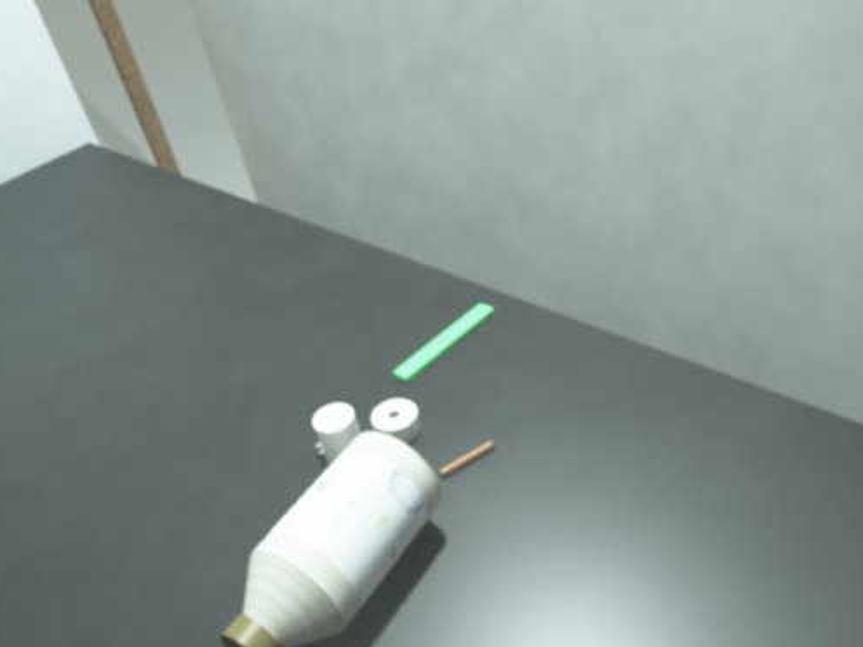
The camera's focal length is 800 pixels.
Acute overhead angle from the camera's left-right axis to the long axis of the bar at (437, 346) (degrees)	47 deg
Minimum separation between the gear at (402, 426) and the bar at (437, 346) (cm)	3.3cm
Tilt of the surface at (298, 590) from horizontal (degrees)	48 deg
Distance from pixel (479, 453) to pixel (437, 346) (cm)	11.9cm
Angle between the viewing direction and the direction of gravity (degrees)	56 deg
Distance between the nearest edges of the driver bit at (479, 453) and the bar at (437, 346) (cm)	9.3cm
